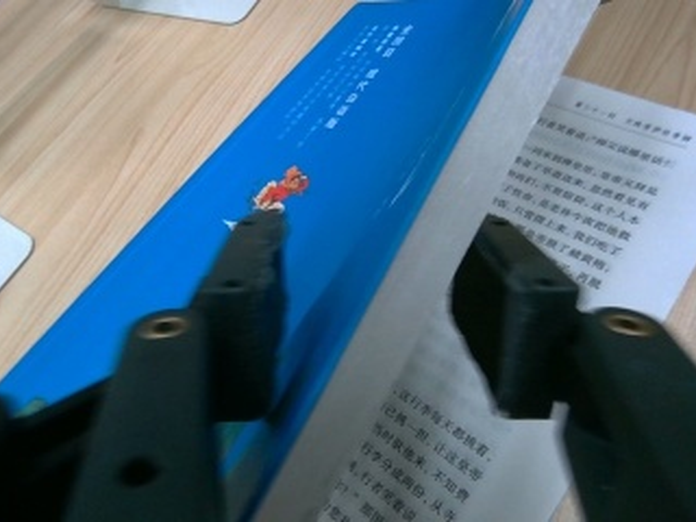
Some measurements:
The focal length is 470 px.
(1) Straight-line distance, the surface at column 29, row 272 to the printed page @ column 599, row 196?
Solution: around 10.2in
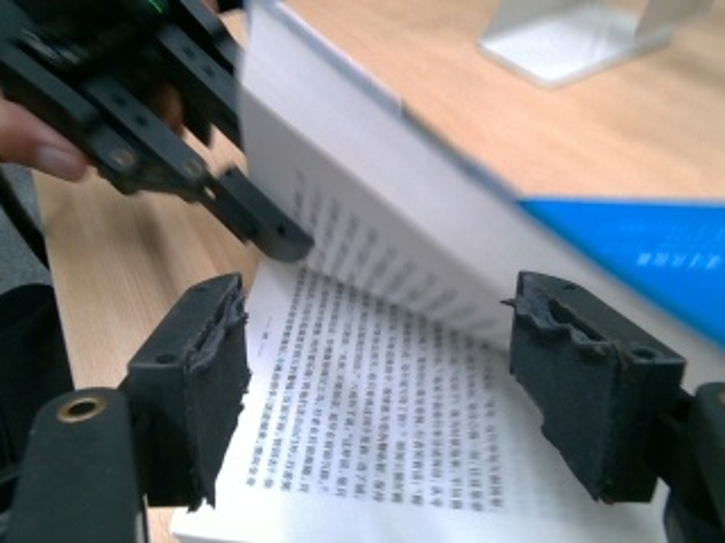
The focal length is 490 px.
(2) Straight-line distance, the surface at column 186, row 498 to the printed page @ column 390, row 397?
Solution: around 5.8in
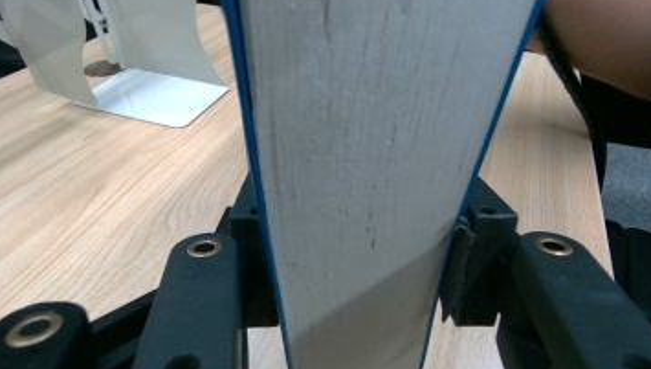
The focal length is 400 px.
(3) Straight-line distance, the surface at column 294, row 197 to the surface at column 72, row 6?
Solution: around 12.8in
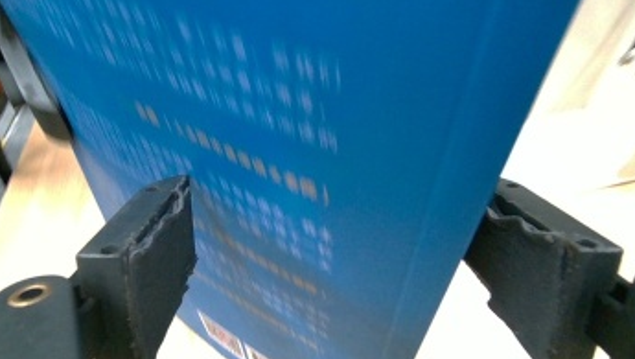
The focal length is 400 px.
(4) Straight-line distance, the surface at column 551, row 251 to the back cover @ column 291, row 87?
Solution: around 2.1in
